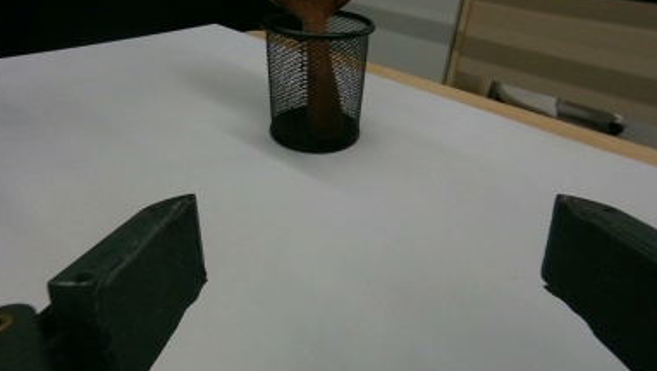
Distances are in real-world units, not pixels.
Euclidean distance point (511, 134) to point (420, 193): 15.2 cm
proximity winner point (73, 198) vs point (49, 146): point (73, 198)
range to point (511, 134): 36.4 cm
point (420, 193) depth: 27.9 cm
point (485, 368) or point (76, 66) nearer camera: point (485, 368)
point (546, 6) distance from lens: 117.3 cm
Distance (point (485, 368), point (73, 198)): 27.0 cm
